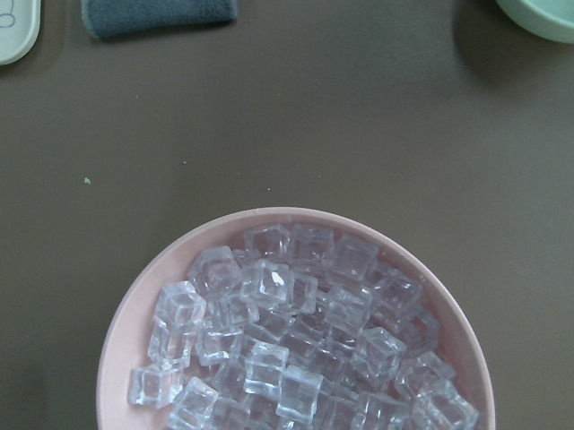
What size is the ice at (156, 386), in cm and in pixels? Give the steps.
Physical size ≈ 3.0 cm
Edges: (130, 382), (181, 391)
Size in the image = √((181 - 130)² + (391 - 382)²) = 52 px
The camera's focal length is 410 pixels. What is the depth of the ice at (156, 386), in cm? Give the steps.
Depth = focal length · physical size / size in the image = 410 · 3.0 / 52 = 23.7 cm
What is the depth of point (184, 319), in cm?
24.7
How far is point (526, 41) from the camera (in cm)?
29.1
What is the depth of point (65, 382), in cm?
33.4
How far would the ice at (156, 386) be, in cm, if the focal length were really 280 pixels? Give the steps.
Depth = focal length · physical size / size in the image = 280 · 3.0 / 52 = 16.2 cm
